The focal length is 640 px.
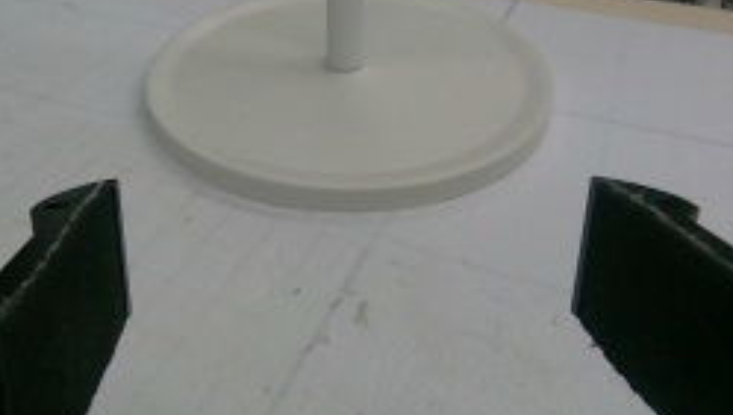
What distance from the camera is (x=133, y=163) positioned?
0.932 feet

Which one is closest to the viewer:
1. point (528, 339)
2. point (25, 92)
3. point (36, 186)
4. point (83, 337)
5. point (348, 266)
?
point (83, 337)

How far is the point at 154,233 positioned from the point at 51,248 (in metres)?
0.179

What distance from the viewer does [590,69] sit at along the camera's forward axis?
0.369 metres

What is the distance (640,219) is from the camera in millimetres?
93

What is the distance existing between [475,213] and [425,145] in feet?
0.124

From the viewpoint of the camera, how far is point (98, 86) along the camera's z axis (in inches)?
13.19

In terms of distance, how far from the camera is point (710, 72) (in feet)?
1.223

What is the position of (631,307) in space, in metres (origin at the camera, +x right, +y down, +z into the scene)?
(0.037, 0.014, 0.096)

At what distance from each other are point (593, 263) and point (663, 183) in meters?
0.209

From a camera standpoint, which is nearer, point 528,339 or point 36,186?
point 528,339

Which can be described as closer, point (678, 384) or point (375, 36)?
point (678, 384)

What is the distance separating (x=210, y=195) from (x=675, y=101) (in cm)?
24.2

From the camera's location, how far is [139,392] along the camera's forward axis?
19.4 centimetres

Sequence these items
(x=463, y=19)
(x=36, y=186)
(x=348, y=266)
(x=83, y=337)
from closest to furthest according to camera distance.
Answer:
(x=83, y=337), (x=348, y=266), (x=36, y=186), (x=463, y=19)

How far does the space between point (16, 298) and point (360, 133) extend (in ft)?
0.758

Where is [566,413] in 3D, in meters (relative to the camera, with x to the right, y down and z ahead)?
(0.059, 0.062, 0.202)

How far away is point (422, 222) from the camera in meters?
0.264

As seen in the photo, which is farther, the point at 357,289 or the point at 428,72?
the point at 428,72

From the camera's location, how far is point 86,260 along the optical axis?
86mm

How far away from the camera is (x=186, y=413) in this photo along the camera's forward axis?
191 millimetres

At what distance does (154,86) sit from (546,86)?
7.70 inches

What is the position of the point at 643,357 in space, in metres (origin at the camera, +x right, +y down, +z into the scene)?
(0.038, 0.021, 0.094)
